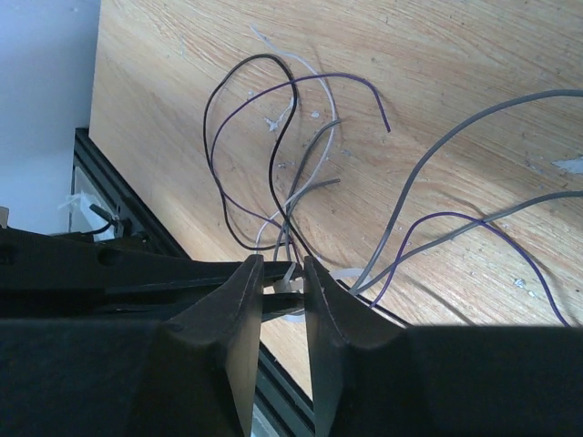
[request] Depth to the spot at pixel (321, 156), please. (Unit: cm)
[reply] Approximately 26.2cm
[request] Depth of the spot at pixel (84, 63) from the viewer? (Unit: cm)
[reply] Approximately 56.4cm
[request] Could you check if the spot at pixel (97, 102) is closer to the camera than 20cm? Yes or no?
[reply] No
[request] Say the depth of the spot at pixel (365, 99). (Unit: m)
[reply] Approximately 0.232m
